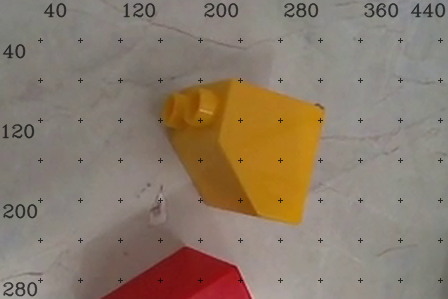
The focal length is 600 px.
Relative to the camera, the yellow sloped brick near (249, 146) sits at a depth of 14.9 cm.
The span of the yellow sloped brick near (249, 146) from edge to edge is 4.2 cm.
